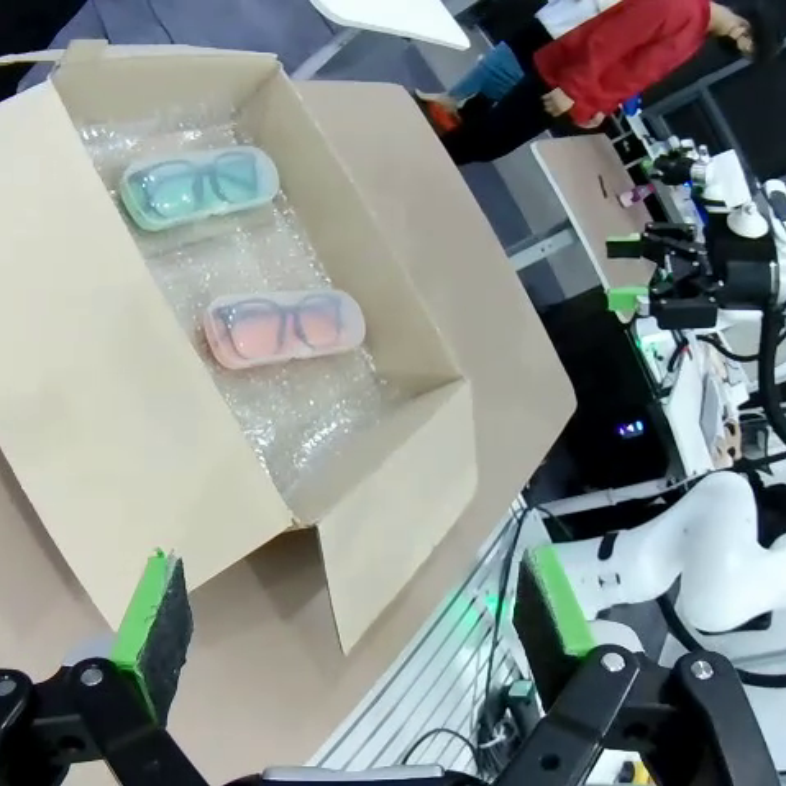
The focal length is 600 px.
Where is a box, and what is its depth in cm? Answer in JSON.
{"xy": [125, 450], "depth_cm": 33.1}
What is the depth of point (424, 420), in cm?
47.6
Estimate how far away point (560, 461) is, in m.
2.701
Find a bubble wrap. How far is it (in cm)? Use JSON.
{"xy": [297, 409], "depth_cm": 51.5}
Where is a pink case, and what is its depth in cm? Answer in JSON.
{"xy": [260, 329], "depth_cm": 48.5}
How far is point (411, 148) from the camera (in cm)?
82.2
